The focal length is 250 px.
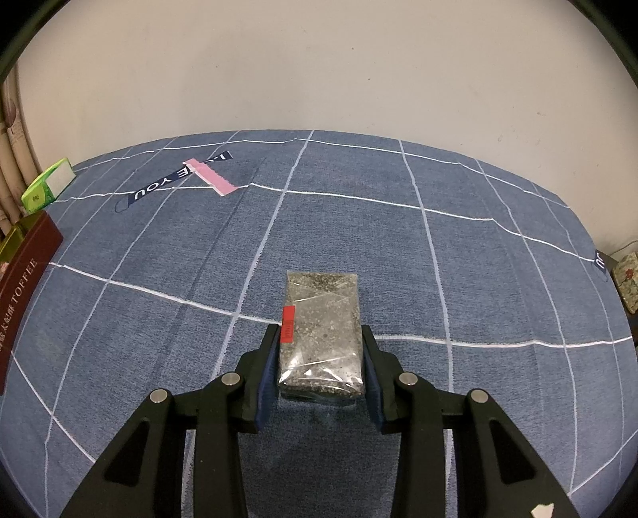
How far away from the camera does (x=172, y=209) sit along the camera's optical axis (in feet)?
0.661

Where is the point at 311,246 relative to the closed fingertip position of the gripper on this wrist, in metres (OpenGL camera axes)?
(-0.006, 0.054, -0.042)

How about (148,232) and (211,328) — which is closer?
(211,328)

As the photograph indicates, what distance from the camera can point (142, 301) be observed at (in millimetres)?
138

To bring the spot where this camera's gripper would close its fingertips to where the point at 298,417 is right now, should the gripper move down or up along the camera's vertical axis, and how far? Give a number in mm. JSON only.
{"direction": "down", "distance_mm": 33}

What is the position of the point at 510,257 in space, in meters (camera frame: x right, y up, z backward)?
(0.173, 0.012, -0.170)

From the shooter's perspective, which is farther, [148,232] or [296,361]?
[148,232]

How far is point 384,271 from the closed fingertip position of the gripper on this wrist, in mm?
62

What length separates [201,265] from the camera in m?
0.158

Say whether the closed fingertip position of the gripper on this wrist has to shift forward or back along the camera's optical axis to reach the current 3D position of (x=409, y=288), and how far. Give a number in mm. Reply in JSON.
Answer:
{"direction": "forward", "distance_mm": 20}

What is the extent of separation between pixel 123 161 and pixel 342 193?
0.404m

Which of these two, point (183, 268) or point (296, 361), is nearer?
point (296, 361)

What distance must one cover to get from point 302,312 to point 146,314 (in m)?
0.109

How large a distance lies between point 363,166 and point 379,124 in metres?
0.117

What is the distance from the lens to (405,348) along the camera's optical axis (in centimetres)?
12.4

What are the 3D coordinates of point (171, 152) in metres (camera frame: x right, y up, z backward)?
(-0.226, 0.182, -0.297)

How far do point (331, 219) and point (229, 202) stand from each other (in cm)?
9.3

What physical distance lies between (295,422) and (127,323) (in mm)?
125

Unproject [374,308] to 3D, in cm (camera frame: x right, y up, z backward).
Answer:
(3.3, -2.2, -14.0)

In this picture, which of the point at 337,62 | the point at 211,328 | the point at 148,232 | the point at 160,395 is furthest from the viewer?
the point at 337,62

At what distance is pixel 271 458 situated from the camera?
8.7 centimetres

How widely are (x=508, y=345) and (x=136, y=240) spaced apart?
0.303 metres

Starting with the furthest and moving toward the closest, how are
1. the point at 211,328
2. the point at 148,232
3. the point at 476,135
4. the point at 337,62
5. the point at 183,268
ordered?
the point at 476,135, the point at 337,62, the point at 148,232, the point at 183,268, the point at 211,328

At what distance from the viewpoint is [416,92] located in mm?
251

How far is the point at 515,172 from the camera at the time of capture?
0.288 m

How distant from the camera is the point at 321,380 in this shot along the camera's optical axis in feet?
0.292

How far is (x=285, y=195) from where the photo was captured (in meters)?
0.209
